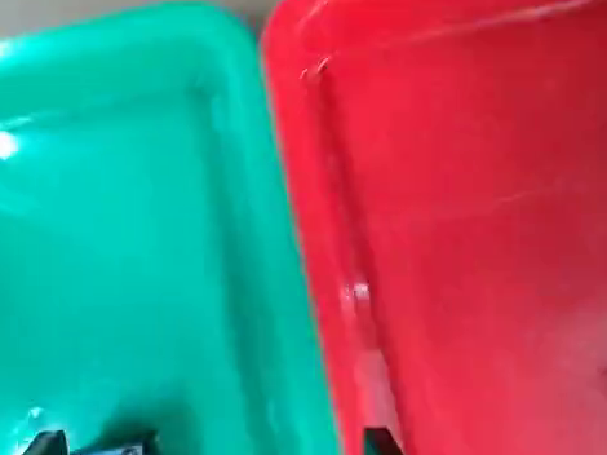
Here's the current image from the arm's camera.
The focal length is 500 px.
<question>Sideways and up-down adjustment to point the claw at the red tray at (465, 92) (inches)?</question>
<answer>Right: 4.3 inches, up: 4.8 inches</answer>
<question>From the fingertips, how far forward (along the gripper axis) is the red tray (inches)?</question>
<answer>3.6 inches</answer>
